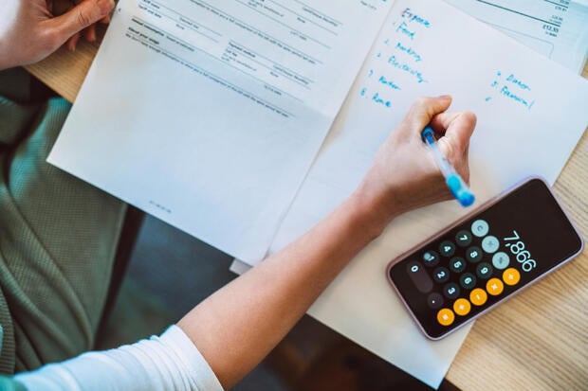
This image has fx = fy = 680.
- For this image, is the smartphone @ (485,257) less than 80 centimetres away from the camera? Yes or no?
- Yes.
